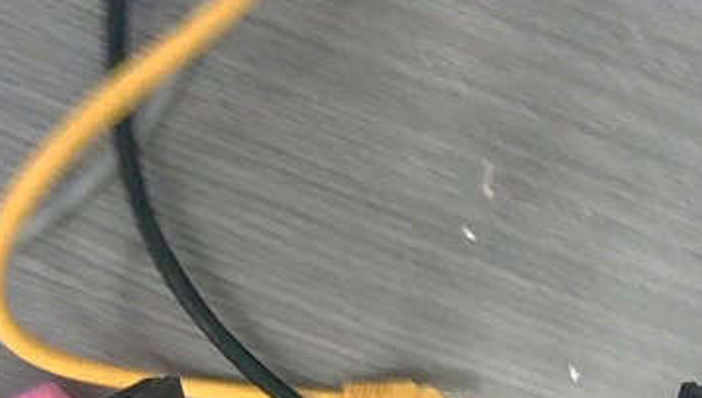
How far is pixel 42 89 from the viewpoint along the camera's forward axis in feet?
0.879

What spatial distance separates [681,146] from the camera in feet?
0.840

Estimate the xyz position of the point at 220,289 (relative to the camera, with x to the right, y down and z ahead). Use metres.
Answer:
(-0.039, 0.028, 0.265)

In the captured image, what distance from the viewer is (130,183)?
0.258 m

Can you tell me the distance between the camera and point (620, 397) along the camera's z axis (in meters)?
0.258

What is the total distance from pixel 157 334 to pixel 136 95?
72 millimetres

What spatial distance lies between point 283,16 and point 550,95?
3.28 inches

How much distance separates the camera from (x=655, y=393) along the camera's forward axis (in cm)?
25.7

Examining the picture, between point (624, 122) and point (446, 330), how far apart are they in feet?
0.277

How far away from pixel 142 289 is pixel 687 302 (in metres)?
0.170

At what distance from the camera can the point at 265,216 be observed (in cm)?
26.4

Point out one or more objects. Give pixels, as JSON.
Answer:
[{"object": "black cable", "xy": [200, 314]}]

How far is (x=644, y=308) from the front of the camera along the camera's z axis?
10.13 inches

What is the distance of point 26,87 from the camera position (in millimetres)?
268

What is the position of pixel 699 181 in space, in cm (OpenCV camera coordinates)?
(10.8, -0.6, 25.6)
